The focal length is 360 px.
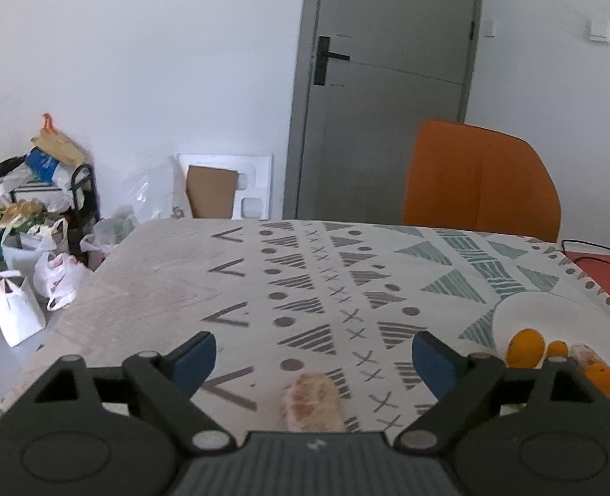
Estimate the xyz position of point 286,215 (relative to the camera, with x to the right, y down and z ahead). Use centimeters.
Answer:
(-9.4, -16.6, 180.4)

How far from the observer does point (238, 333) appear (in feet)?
0.98

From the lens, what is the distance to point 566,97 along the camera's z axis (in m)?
0.93

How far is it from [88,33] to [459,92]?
1.89 meters

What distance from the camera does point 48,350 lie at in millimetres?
244

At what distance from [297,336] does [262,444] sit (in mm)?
247

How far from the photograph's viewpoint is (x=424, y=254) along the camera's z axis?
1.506ft

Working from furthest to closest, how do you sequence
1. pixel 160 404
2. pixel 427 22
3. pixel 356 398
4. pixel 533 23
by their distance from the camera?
pixel 427 22 > pixel 533 23 > pixel 356 398 > pixel 160 404

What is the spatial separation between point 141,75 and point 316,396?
167.3cm

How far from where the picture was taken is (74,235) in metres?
1.43

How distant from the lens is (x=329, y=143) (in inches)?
65.13

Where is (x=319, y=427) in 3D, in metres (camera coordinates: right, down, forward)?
(0.009, 0.116, 0.209)

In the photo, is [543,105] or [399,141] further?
[399,141]

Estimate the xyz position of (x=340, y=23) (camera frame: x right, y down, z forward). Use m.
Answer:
(0.151, -1.028, 1.384)

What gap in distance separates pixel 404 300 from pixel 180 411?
32.1 cm

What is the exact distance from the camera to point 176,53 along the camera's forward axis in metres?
1.38

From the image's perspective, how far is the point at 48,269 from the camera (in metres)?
1.18

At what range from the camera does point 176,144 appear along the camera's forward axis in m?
1.58

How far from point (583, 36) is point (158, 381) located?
143.3cm

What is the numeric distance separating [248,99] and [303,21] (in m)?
0.45

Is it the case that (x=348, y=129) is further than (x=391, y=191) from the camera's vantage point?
No

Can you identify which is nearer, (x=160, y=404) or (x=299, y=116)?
(x=160, y=404)

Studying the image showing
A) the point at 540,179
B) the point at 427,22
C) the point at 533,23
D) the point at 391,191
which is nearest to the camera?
the point at 540,179
